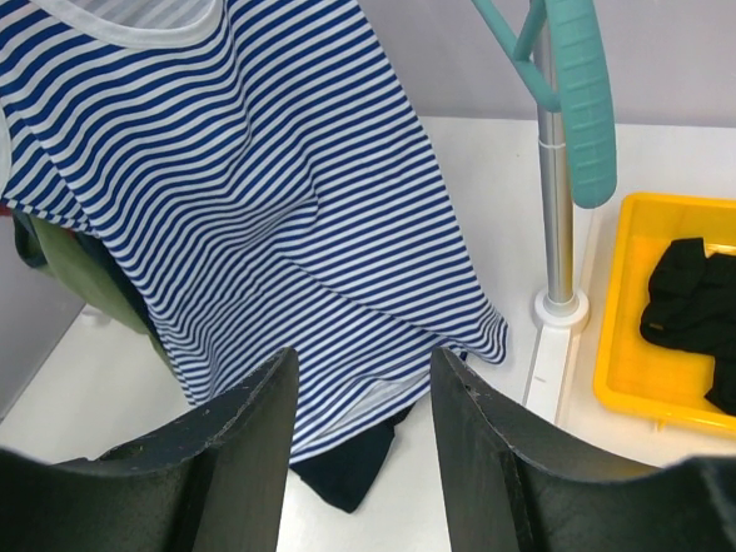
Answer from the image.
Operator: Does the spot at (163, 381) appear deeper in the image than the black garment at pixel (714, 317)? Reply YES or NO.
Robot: YES
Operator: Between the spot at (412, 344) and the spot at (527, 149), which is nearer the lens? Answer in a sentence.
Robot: Depth-wise, of the spot at (527, 149) and the spot at (412, 344), the nearer is the spot at (412, 344).
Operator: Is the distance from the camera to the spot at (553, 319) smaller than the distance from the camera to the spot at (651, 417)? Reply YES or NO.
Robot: NO
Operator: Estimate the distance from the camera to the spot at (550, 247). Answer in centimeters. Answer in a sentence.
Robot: The photo places the spot at (550, 247) at a depth of 43.9 cm.
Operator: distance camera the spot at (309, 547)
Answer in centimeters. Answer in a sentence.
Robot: The camera is separated from the spot at (309, 547) by 47.3 cm.
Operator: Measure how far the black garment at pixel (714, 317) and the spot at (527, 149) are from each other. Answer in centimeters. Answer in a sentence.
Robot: In the real scene, the black garment at pixel (714, 317) and the spot at (527, 149) are separated by 33.4 cm, point to point.
